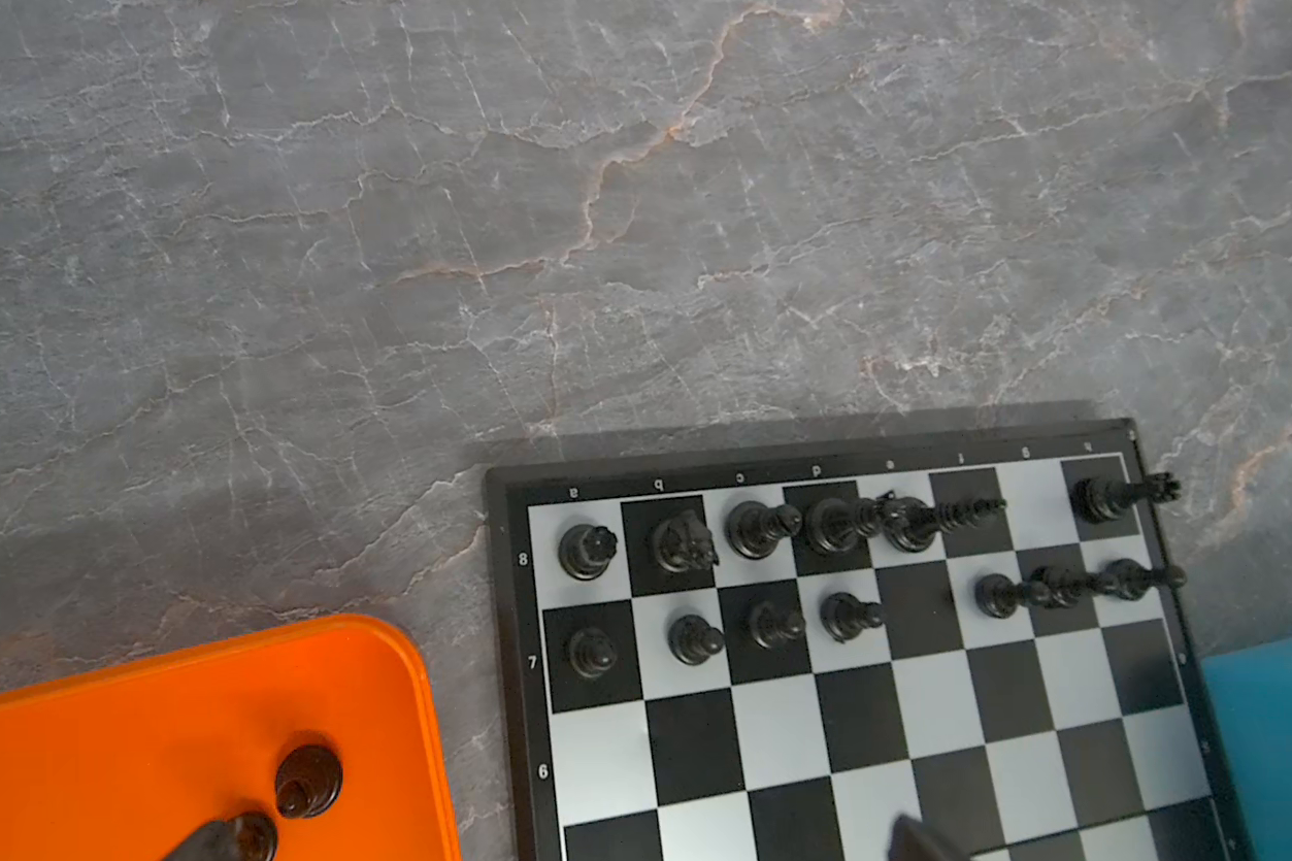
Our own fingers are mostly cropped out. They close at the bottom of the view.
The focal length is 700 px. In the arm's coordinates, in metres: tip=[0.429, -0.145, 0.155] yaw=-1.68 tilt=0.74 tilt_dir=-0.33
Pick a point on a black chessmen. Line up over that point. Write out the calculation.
Black chessmen: at (695, 639)
Where the gripper would land: (475, 734)
Offset right in the picture ≈ 0.071 m
Offset up in the picture ≈ 0.028 m
Picture right, in the arm's axes = (cos(yaw), sin(yaw)) = (cos(-1.68), sin(-1.68)) = (-0.109, -0.994)
Picture up, in the arm's axes = (-sin(yaw), cos(yaw)) = (0.994, -0.109)
Move = offset right · picture right + offset up · picture up = 0.071 · (-0.109, -0.994) + 0.028 · (0.994, -0.109) = (0.020, -0.074) m
Target = tip + move = (0.429, -0.145) + (0.020, -0.074) = (0.449, -0.219) m
Distance to move = √(0.020² + (-0.074)²) = 0.077 m
Lined up before moving (within 0.02 m)? 0.077 ≥ 0.02, so no
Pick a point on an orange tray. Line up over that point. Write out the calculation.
Orange tray: at (14, 846)
Where the gripper would land: (475, 734)
Offset right in the picture ≈ -0.133 m
Offset up in the picture ≈ -0.026 m
Picture right, in the arm's axes = (cos(yaw), sin(yaw)) = (cos(-1.68), sin(-1.68)) = (-0.109, -0.994)
Picture up, in the arm's axes = (-sin(yaw), cos(yaw)) = (0.994, -0.109)
Move = offset right · picture right + offset up · picture up = -0.133 · (-0.109, -0.994) + (-0.026) · (0.994, -0.109) = (-0.011, 0.135) m
Target = tip + move = (0.429, -0.145) + (-0.011, 0.135) = (0.418, -0.010) m
Distance to move = √((-0.011)² + 0.135²) = 0.135 m
Lined up before moving (within 0.02 m)? 0.135 ≥ 0.02, so no
